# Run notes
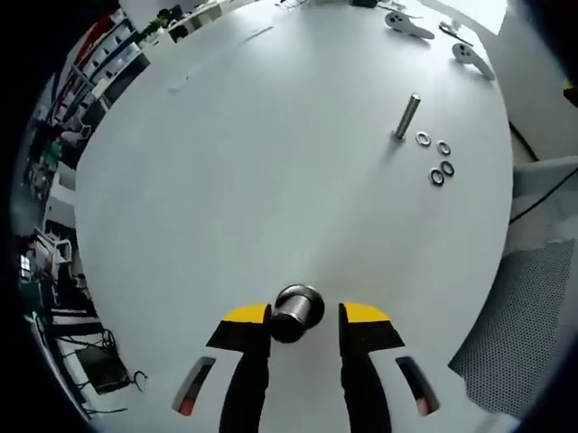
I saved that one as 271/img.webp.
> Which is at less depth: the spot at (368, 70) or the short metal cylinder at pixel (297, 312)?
The short metal cylinder at pixel (297, 312)
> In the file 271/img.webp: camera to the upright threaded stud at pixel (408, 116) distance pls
13.3 cm
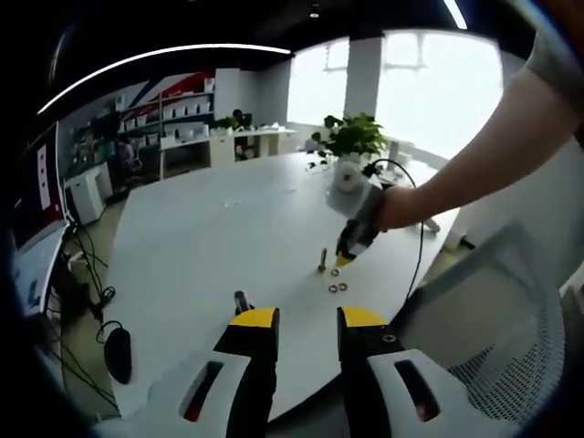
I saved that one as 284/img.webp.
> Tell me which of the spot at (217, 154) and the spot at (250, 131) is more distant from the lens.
The spot at (250, 131)
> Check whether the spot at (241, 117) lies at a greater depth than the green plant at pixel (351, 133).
Yes
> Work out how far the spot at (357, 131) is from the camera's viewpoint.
92.2 cm
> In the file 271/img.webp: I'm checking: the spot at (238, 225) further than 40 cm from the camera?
No
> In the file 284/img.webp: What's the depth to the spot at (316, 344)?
26.5 cm
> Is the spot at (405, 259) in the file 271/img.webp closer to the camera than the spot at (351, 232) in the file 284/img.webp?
Yes
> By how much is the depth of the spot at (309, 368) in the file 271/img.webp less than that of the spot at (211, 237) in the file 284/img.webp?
35.5 cm
